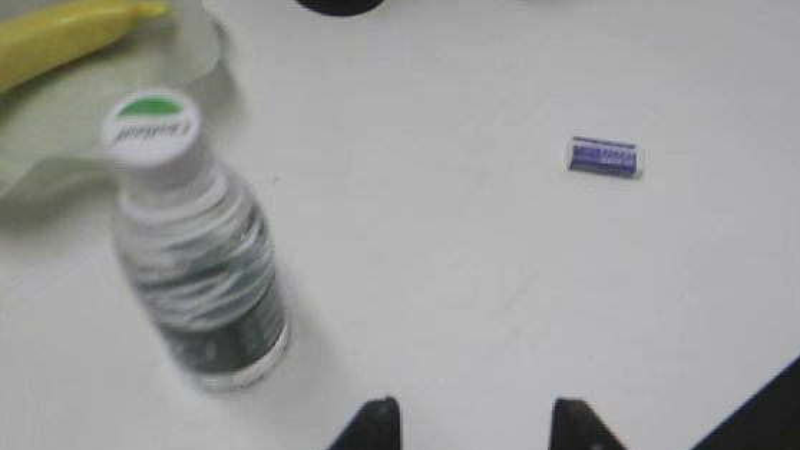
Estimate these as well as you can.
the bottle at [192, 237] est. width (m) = 0.054
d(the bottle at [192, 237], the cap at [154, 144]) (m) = 0.035
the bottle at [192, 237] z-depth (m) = 0.248
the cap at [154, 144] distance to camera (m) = 0.229
